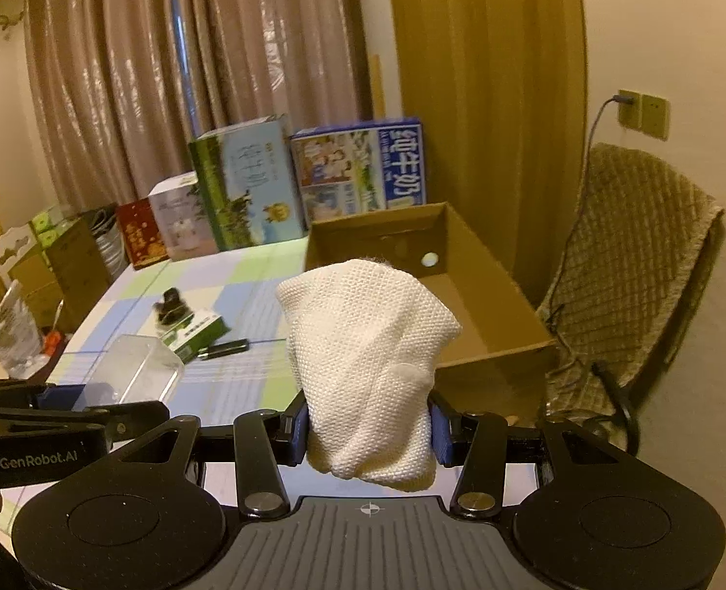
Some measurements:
Depth to the woven cover at (633, 285), please. Roughly is fine.
About 60cm.
If I drew a straight line from the white cloth at (371, 372) to the woven cover at (633, 285), how long would it be? Roughly is fine.
About 75cm.
Estimate the camera's range to the point at (551, 164). Roughly is fine.
About 83cm.
How far from the camera would you say the white cloth at (371, 372) is? Roughly is fine.
About 11cm.
Tell me whether the point at (255, 485) is closer to the camera than the point at (618, 49).
Yes.
Does the point at (556, 264) appear deeper in the image than the point at (159, 128)?
No.
